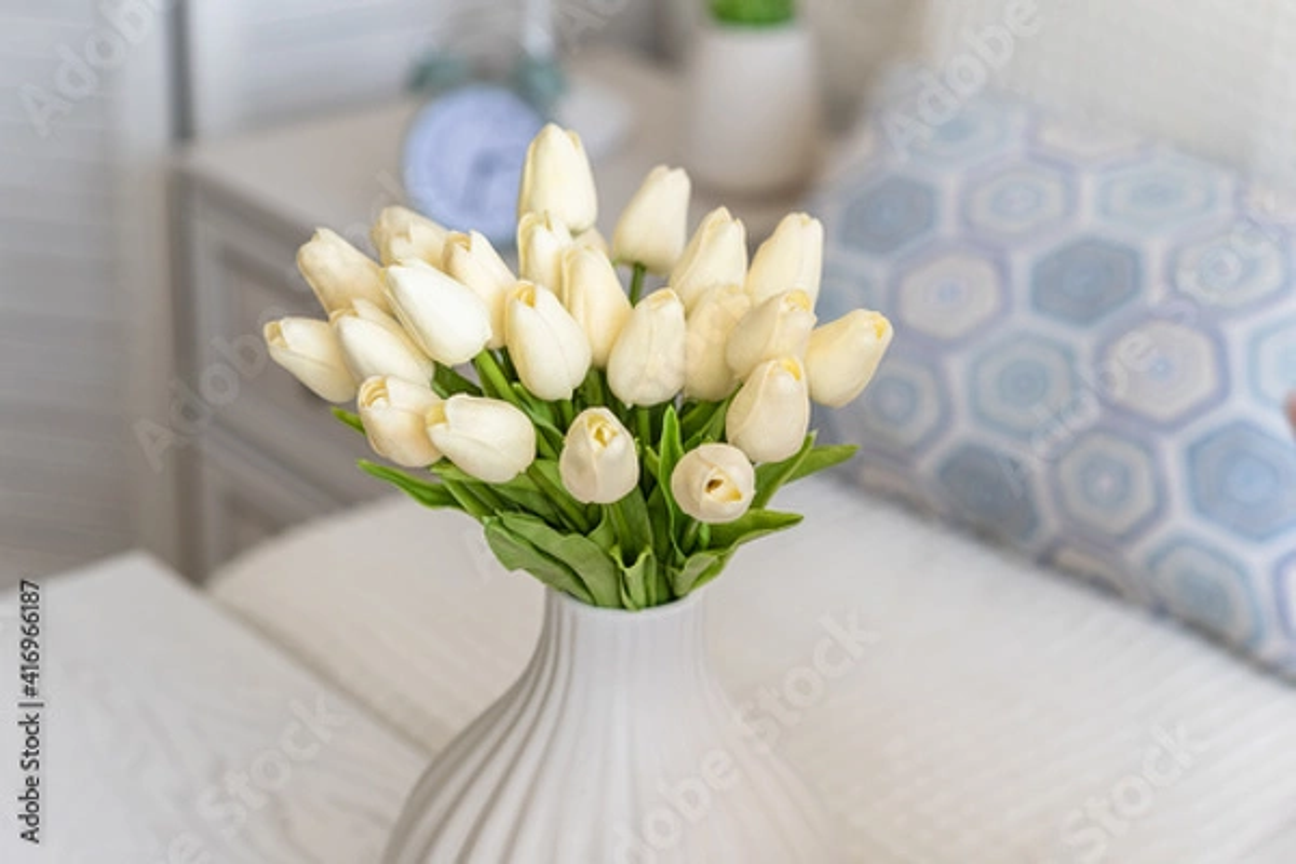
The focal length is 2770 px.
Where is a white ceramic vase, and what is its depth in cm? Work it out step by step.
Location: (752, 109)
Opposite edges: (748, 193), (757, 27)
Apparent span = sqrt((757 - 748)^2 + (193 - 27)^2) = 166 px
Real span: about 11.7 cm
Depth = focal length * real span / apparent span = 2770 * 11.7 / 166 = 195.2 cm
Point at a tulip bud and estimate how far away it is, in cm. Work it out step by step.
Location: (545, 342)
Opposite edges: (519, 284), (569, 398)
Apparent span = sqrt((569 - 519)^2 + (398 - 284)^2) = 124 px
Real span: about 5.0 cm
Depth = focal length * real span / apparent span = 2770 * 5.0 / 124 = 111.7 cm
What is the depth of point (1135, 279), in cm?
156.7
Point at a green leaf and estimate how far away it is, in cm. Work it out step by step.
Location: (666, 471)
Opposite edges: (666, 551), (670, 407)
Apparent span = sqrt((670 - 666)^2 + (551 - 407)^2) = 144 px
Real span: about 5.9 cm
Depth = focal length * real span / apparent span = 2770 * 5.9 / 144 = 113.5 cm
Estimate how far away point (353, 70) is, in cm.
213.2
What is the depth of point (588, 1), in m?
2.238
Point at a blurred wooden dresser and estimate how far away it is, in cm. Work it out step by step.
Location: (260, 284)
Opposite edges: (178, 435), (592, 50)
Apparent span = sqrt((592 - 178)^2 + (435 - 50)^2) = 565 px
Real span: about 41.5 cm
Depth = focal length * real span / apparent span = 2770 * 41.5 / 565 = 203.5 cm
